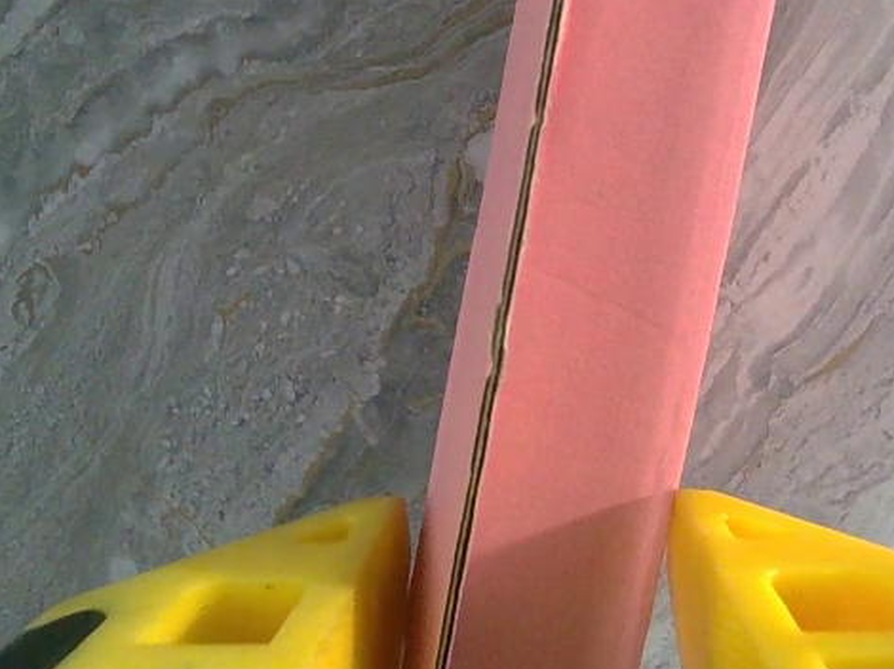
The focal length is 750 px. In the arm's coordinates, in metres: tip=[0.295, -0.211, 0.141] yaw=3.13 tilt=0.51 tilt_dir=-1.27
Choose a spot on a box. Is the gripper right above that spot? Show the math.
Box: at (611, 236)
Where the gripper would land: (535, 536)
Error right in the image ≈ 0.011 m
Error up in the image ≈ 0.037 m
Image right, in the arm's axes = (cos(yaw), sin(yaw)) = (cos(3.13), sin(3.13)) = (-1.000, 0.012)
Image up, in the arm's axes = (-sin(yaw), cos(yaw)) = (-0.012, -1.000)
Move = error right × image right + error up × image up = 0.011 × (-1.000, 0.012) + 0.037 × (-0.012, -1.000) = (-0.011, -0.037) m
Target = tip + move = (0.295, -0.211) + (-0.011, -0.037) = (0.284, -0.248) m
Length of the move = √((-0.011)² + (-0.037)²) = 0.039 m
Lined up (within 0.02 m)? 0.039 ≥ 0.02, so no
